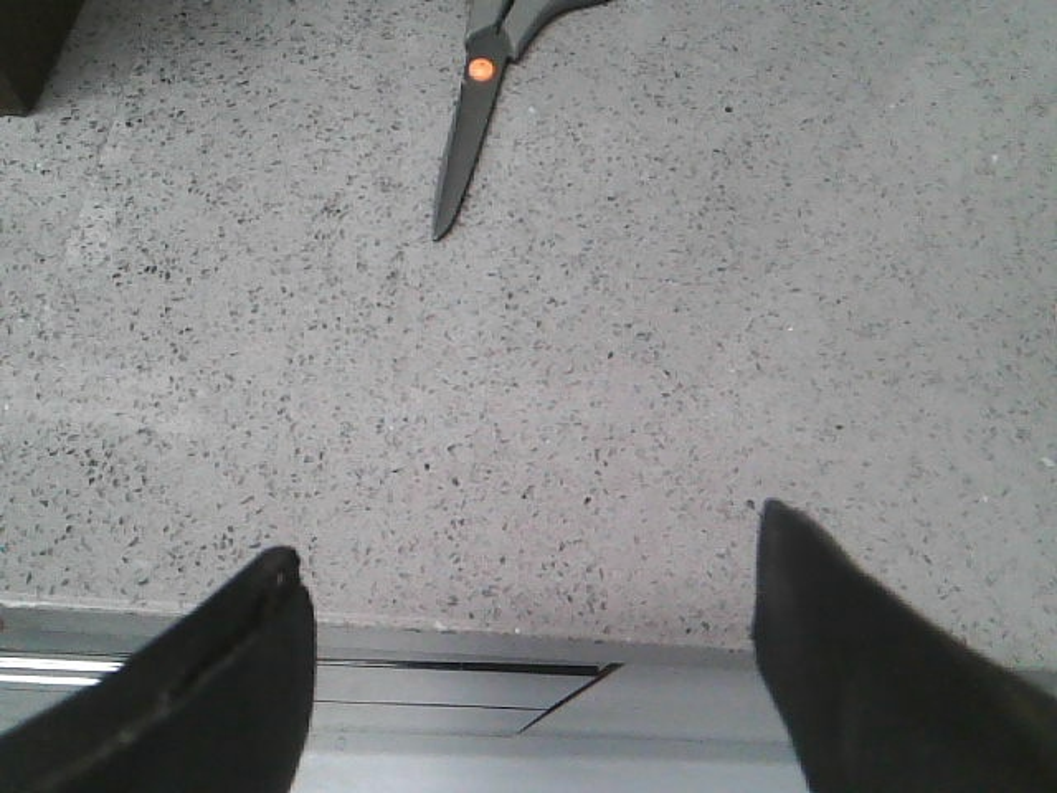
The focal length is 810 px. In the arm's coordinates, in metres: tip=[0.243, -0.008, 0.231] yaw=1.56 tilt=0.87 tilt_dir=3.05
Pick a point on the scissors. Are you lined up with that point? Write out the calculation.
Scissors: pixel (501, 28)
Spot straight below the gripper: (504, 712)
Error right in the image ~ -0.002 m
Error up in the image ~ 0.258 m
Image right, in the arm's axes = (cos(yaw), sin(yaw)) = (cos(1.56), sin(1.56)) = (0.011, 1.000)
Image up, in the arm's axes = (-sin(yaw), cos(yaw)) = (-1.000, 0.011)
Move = error right * image right + error up * image up = -0.002 * (0.011, 1.000) + 0.258 * (-1.000, 0.011) = (-0.258, 0.001) m
Target = tip + move = (0.243, -0.008) + (-0.258, 0.001) = (-0.015, -0.007) m
Length of the move = sqrt((-0.258)**2 + 0.001**2) = 0.258 m
Lined up (within 0.02 m)? 0.258 >= 0.02, so no
